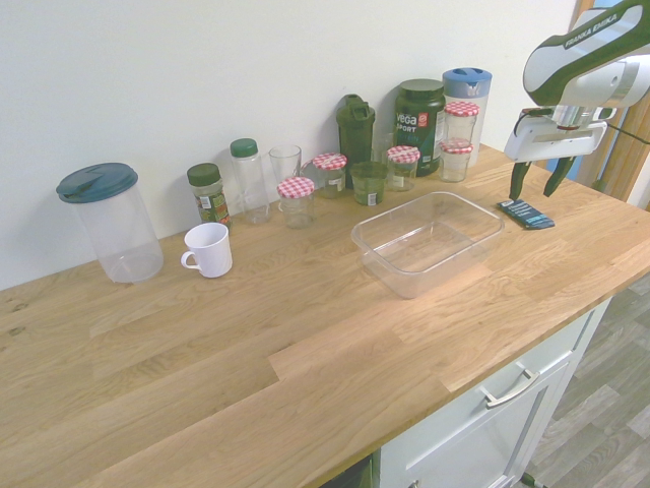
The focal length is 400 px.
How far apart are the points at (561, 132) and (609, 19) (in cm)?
28.8
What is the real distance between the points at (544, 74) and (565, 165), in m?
0.29
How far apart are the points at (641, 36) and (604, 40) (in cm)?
4.9
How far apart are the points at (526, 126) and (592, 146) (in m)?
0.17
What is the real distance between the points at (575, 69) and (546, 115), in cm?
20.1
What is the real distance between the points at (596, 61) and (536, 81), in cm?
10.3
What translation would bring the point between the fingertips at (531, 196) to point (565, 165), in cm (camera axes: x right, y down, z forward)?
4.4, -5.8, -4.5
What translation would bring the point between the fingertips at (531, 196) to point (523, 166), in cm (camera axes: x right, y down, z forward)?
-5.4, -5.0, -7.4
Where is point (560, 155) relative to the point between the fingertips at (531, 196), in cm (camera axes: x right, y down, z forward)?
1.5, -7.1, -7.6
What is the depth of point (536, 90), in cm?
60.1
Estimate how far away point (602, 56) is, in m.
0.49
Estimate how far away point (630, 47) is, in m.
0.45
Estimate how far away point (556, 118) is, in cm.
71.0
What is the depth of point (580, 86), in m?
0.57
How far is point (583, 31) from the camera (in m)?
0.51
